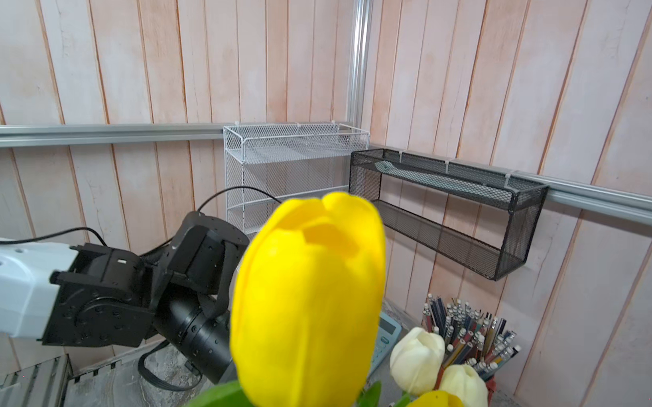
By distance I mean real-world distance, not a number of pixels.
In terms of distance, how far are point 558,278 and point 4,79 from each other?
96.5cm

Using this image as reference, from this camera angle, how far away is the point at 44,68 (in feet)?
1.30

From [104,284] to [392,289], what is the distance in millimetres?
723

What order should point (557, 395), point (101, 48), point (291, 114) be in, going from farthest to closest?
1. point (291, 114)
2. point (557, 395)
3. point (101, 48)

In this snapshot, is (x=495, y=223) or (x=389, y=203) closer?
(x=495, y=223)

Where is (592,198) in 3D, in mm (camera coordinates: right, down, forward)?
(378, -9, 422)

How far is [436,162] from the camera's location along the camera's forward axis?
582 millimetres

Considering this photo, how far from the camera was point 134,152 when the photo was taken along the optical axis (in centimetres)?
50.0

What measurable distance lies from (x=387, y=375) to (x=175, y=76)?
0.71 metres

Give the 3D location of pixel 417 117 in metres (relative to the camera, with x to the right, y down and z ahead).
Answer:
(0.212, -0.192, 0.647)

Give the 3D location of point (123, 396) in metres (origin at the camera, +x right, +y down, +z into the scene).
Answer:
(-0.370, 0.328, 0.467)

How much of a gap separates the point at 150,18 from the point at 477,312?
2.462 ft

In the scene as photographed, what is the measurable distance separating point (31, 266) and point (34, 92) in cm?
40.3

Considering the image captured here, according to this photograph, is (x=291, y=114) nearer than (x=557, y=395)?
No

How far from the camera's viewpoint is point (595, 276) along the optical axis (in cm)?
46.6

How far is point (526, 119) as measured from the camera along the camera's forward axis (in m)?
0.49

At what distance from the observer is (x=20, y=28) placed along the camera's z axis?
0.37 meters

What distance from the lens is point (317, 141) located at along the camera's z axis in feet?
2.13

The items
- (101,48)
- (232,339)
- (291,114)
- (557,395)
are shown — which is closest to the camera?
(232,339)

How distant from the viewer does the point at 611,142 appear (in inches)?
16.61

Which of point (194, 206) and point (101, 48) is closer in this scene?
point (101, 48)

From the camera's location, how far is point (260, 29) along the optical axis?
588 millimetres

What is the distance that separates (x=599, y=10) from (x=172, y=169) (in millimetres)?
755
